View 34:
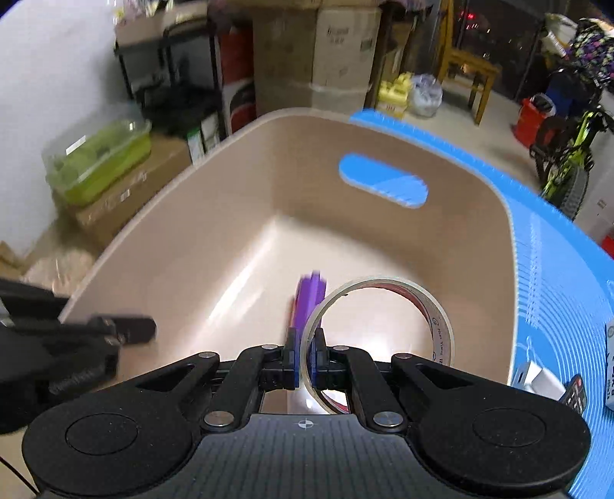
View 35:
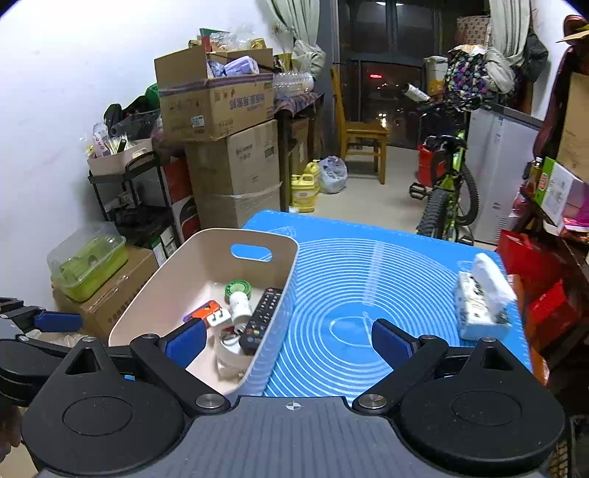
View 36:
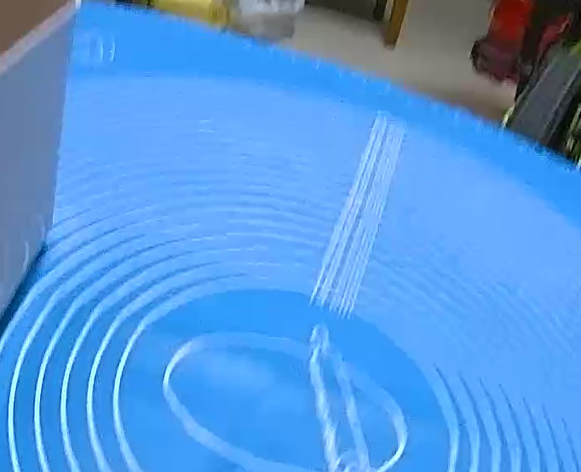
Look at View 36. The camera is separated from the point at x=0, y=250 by 20.4 centimetres.
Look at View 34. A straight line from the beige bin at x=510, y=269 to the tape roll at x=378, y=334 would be 12.7 centimetres long.
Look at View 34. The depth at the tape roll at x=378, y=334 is 23.5 centimetres.
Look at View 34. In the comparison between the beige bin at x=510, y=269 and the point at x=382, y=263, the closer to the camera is the beige bin at x=510, y=269.
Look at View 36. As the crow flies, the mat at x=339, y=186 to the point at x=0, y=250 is 21.0 centimetres.
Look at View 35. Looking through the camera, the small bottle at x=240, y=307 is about 43.2 centimetres away.
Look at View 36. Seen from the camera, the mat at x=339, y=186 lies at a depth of 36.8 centimetres.
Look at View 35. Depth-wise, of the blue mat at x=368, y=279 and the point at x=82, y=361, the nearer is the point at x=82, y=361.
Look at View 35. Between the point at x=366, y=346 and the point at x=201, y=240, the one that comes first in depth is the point at x=366, y=346.
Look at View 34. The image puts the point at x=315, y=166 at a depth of 24.5 centimetres.
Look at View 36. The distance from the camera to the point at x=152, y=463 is 20.4 centimetres.
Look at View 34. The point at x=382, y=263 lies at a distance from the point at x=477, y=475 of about 24.8 centimetres.
